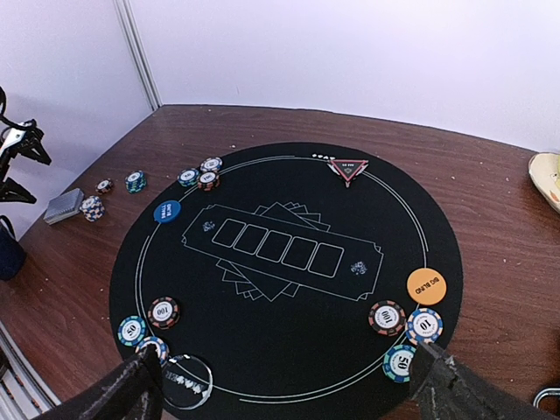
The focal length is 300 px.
Prompt: Quick one: how much further out is the surface at [59, 146] than the surface at [87, 202]? Give it in inches. Just the number.
Response: 4.4

Prompt: Estimate the real-world distance between the surface at [412, 147] and the surface at [308, 210]. Give it in inches. Just the number.
Response: 9.8

Prompt: What distance separates the surface at [412, 147] from the camera? Give it in inches. Just the number.
Response: 20.1

Prompt: Which has the lower depth value, the surface at [414, 138] or the surface at [308, 210]?
Response: surface at [308, 210]

Prompt: Between the surface at [465, 164] and the surface at [190, 70], which is nearer the lens?
Response: surface at [465, 164]

Prompt: Measure the straight-line distance from the surface at [190, 70] to the surface at [414, 138]. Give it in inches. Just the number.
Response: 22.9

